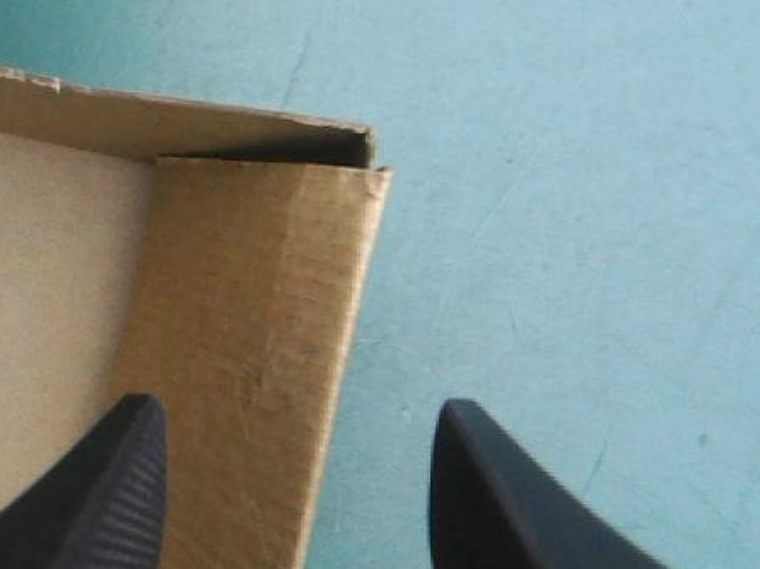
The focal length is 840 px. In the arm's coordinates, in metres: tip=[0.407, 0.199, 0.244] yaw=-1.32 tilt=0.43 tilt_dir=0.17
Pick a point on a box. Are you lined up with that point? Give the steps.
Box: at (258, 308)
Going straight down, the gripper lands at: (282, 399)
Offset right in the image ≈ -0.006 m
Offset up in the image ≈ 0.020 m
Image right, in the arm's axes = (cos(yaw), sin(yaw)) = (cos(-1.32), sin(-1.32)) = (0.248, -0.969)
Image up, in the arm's axes = (-sin(yaw), cos(yaw)) = (0.969, 0.248)
Move = offset right × image right + offset up × image up = -0.006 × (0.248, -0.969) + 0.020 × (0.969, 0.248) = (0.018, 0.011) m
Goal = tip + move = (0.407, 0.199) + (0.018, 0.011) = (0.425, 0.210) m
Distance to move = √(0.018² + 0.011²) = 0.021 m
Lined up (within 0.02 m)? 0.021 ≥ 0.02, so no
